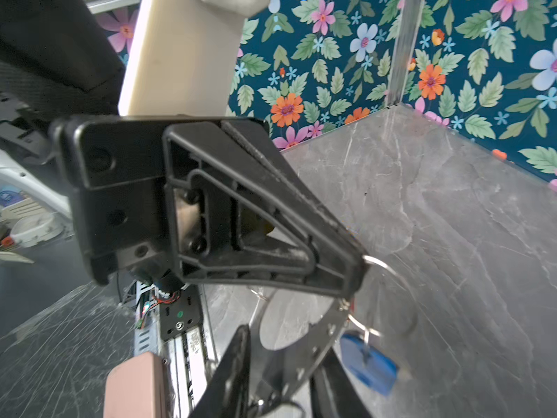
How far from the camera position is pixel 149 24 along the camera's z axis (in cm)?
8.1

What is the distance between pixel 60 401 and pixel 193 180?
49.6cm

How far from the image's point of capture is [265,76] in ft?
1.98

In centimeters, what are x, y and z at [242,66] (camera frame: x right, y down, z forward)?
(-8.9, -33.1, 56.7)

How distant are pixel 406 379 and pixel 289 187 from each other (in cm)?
36.9

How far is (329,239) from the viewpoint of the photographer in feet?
0.23

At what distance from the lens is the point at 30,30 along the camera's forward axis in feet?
0.35

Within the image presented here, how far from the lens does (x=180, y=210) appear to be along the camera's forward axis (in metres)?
0.10

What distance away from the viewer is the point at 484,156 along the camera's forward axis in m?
0.55

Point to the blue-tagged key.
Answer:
(367, 361)

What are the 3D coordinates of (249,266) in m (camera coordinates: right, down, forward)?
(-0.011, 0.021, 0.091)

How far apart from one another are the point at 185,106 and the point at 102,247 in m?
0.07

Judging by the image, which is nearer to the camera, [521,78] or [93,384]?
[93,384]

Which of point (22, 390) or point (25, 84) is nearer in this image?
point (25, 84)

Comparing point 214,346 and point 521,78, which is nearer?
point 214,346

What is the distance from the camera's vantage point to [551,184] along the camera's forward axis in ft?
1.59

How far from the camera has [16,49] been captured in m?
0.10

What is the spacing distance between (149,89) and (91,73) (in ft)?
0.22
